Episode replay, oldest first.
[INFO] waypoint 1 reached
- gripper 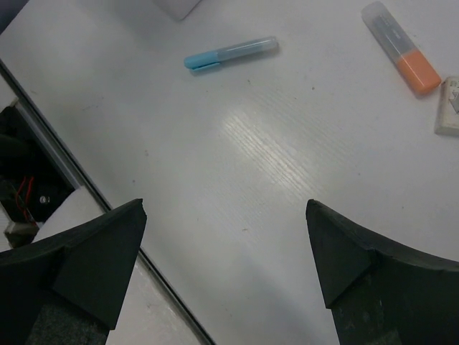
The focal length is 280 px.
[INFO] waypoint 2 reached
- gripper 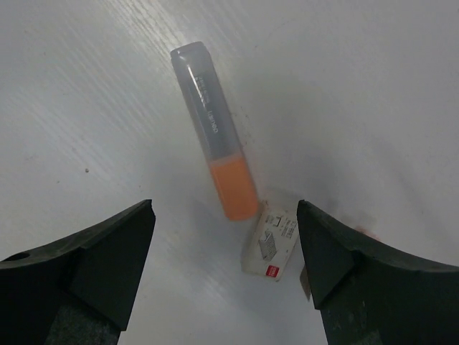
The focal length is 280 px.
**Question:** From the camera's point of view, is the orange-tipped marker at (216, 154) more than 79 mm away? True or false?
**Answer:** True

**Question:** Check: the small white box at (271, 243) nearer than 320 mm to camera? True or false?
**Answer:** True

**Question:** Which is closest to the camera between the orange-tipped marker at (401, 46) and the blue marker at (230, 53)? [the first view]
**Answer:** Pretty sure it's the orange-tipped marker.

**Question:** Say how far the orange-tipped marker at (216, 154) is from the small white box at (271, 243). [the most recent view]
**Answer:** Around 75 mm, point to point.

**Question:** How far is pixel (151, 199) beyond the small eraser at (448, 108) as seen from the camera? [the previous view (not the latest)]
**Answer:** 90 mm behind.

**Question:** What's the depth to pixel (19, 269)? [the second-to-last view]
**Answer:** The depth is 64 mm.

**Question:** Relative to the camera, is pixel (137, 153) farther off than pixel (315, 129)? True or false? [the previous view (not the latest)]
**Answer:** True

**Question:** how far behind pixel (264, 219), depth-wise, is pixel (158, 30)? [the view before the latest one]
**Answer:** Looks like 89 mm.

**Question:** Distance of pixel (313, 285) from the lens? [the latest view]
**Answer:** Close to 116 mm.

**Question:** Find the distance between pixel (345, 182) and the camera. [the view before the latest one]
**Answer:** Depth: 295 mm.

